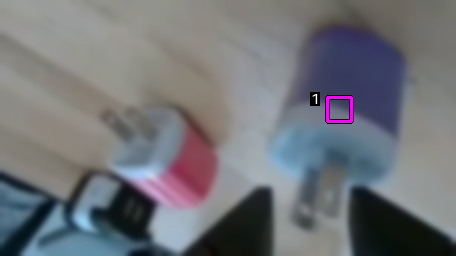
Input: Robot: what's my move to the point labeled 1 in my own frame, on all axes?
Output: right by 0.01m / up by 0.02m / forward by 0.01m
